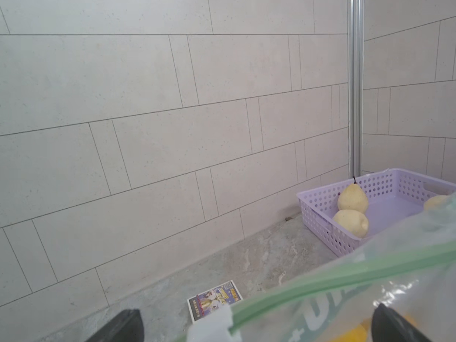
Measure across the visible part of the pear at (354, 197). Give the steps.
Physical size ≈ 6.6 cm
Opposite edges: (340, 195), (367, 199)
Size in the image = √((367 - 340)² + (199 - 195)²) = 27 px
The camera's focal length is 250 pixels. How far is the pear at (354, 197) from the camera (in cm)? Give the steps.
Depth = focal length × physical size / size in the image = 250 × 6.6 / 27 = 61.1 cm
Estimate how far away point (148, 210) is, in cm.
53.6
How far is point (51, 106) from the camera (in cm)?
42.8
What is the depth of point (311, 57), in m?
0.693
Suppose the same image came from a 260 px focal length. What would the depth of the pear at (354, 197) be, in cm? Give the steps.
Depth = focal length × physical size / size in the image = 260 × 6.6 / 27 = 63.6 cm
